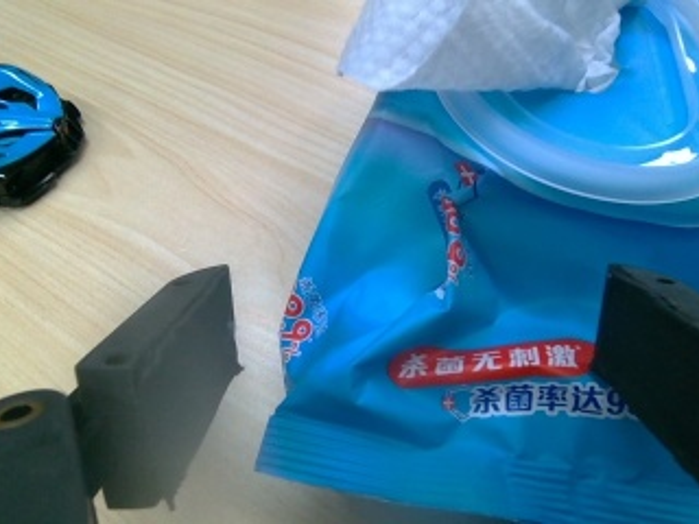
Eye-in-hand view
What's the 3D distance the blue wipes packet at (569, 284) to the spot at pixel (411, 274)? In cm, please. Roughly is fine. ~4 cm.
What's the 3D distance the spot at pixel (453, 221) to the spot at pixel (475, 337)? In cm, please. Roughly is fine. ~3 cm.
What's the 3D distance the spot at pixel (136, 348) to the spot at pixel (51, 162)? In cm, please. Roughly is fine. ~17 cm.
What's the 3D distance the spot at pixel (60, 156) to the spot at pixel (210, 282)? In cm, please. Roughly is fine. ~16 cm.
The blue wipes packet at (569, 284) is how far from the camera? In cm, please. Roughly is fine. ~11 cm.
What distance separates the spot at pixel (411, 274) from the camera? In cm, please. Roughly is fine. ~12 cm.
